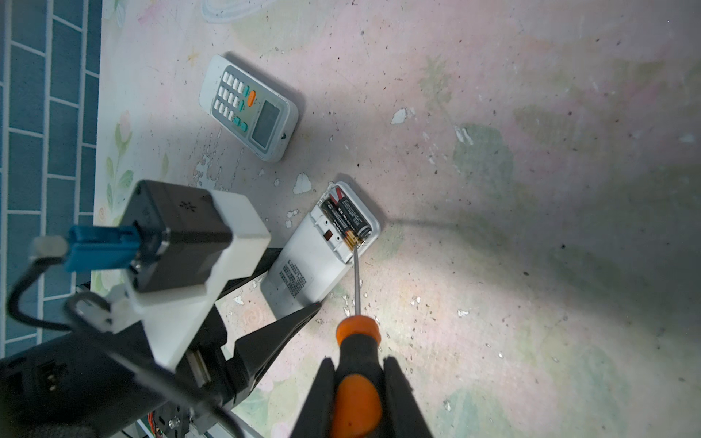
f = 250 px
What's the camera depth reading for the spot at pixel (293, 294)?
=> Somewhere near 21.6 cm.
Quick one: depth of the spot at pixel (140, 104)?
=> About 36.6 cm.
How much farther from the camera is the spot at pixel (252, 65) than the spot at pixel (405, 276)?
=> Roughly 7.1 cm farther from the camera.
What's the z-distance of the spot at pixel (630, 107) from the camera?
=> Approximately 12.8 cm.
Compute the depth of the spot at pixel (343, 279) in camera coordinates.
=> Close to 20.9 cm.
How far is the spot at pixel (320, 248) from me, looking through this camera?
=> I'd say 20.2 cm.
